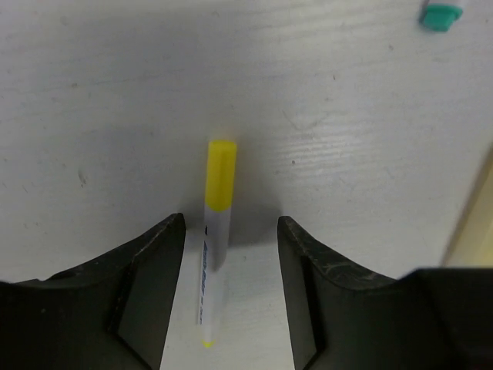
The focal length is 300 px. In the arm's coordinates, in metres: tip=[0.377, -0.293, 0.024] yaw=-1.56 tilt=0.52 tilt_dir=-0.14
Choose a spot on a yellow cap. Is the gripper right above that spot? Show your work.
Yellow cap: at (221, 176)
Spot straight below the gripper: (229, 220)
Error right in the picture ~ -0.004 m
Error up in the picture ~ 0.025 m
Picture right, in the arm's axes = (cos(yaw), sin(yaw)) = (cos(-1.56), sin(-1.56)) = (0.011, -1.000)
Picture up, in the arm's axes = (-sin(yaw), cos(yaw)) = (1.000, 0.011)
Move = error right * picture right + error up * picture up = -0.004 * (0.011, -1.000) + 0.025 * (1.000, 0.011) = (0.025, 0.004) m
New position = tip + move = (0.377, -0.293) + (0.025, 0.004) = (0.402, -0.289) m
Distance to move = sqrt(0.025**2 + 0.004**2) = 0.025 m
Lined up (within 0.02 m)? 0.025 >= 0.02, so no
